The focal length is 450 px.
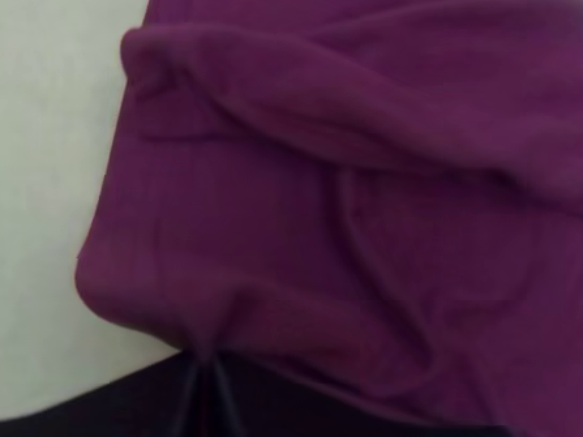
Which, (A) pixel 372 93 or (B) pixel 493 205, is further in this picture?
(B) pixel 493 205

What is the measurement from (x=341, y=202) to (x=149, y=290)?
79mm

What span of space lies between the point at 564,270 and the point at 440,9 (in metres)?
0.143

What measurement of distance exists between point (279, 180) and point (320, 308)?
0.051 metres

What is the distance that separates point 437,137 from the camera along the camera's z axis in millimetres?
155

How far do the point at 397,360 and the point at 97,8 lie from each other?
0.193 meters

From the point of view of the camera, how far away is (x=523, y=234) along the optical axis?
199 millimetres

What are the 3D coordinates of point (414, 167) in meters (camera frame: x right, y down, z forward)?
(0.048, -0.020, 0.170)

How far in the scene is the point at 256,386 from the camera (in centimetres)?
7.5

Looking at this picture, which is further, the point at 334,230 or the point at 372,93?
the point at 334,230

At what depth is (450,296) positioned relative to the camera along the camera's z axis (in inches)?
7.30

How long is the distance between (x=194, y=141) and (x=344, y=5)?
0.296 feet

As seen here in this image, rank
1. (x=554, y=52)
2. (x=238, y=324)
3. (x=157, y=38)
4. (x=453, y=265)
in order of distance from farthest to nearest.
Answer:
(x=554, y=52)
(x=453, y=265)
(x=238, y=324)
(x=157, y=38)

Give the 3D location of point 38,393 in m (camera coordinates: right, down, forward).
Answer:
(-0.094, 0.067, 0.142)

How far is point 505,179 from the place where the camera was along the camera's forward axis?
0.606ft

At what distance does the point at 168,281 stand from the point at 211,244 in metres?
0.021

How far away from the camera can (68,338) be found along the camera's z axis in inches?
5.82

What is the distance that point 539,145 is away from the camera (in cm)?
18.4

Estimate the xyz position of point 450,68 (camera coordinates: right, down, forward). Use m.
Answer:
(0.075, -0.068, 0.191)

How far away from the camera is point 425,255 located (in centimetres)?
18.4

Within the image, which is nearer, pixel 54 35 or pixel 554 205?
pixel 54 35

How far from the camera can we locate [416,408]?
175mm

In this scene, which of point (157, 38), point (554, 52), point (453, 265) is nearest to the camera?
point (157, 38)
